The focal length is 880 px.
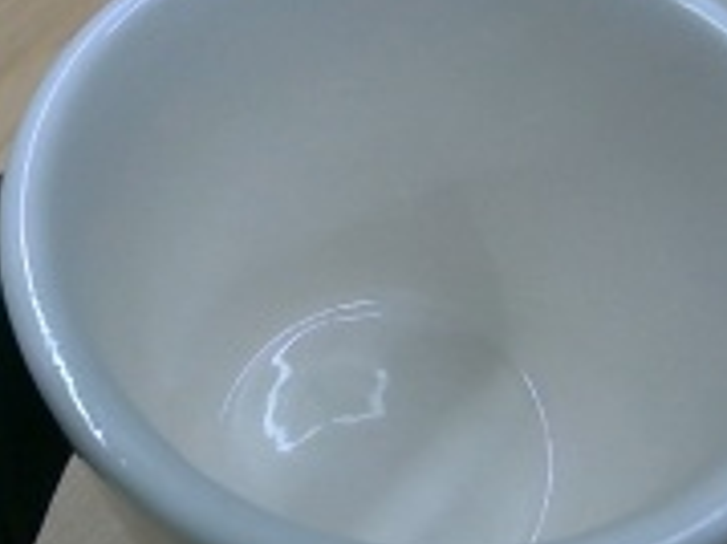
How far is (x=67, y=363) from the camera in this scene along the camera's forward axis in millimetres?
64

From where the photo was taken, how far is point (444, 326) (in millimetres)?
121

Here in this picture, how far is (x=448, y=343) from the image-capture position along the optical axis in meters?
0.121

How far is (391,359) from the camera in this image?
0.120 meters

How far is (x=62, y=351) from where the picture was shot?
6.5cm

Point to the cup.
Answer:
[432, 302]

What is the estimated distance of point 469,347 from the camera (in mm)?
120
